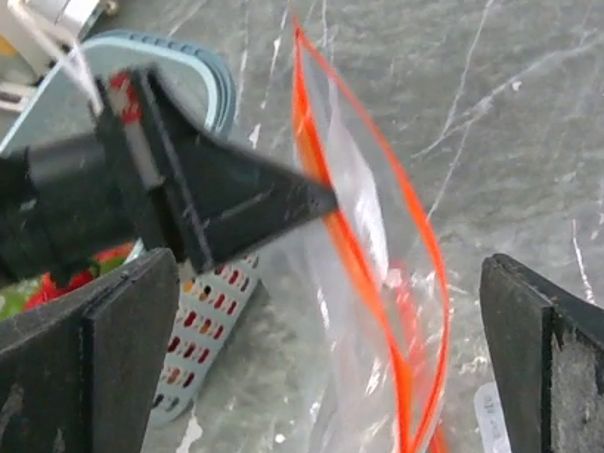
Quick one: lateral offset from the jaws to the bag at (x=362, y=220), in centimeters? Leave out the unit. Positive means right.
0.9

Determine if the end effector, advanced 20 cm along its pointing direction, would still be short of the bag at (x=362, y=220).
no

